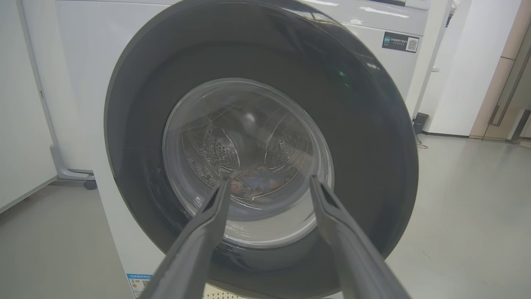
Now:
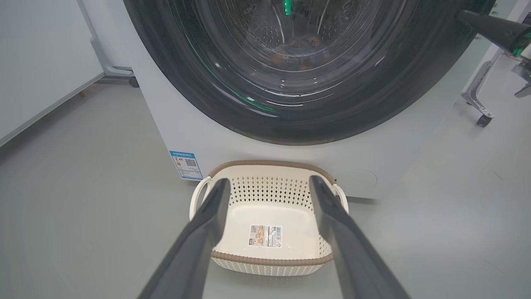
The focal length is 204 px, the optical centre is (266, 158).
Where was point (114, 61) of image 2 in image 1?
[70, 164]
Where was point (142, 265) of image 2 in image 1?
out of view
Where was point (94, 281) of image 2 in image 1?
out of view
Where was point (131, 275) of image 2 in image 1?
out of view
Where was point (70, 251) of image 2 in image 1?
out of view
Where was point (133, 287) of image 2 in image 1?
out of view
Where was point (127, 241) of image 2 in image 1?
out of view
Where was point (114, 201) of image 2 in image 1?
out of view
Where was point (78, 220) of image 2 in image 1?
out of view
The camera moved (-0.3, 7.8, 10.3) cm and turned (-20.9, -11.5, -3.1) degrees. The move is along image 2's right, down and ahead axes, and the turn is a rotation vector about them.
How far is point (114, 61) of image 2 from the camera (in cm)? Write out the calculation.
Match in image 1: (70, 164)
Lens distortion: too large to triangulate
Depth: about 95.0 cm
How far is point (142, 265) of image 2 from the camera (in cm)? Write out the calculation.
Match in image 1: out of view, so can't triangulate
Depth: about 40.0 cm
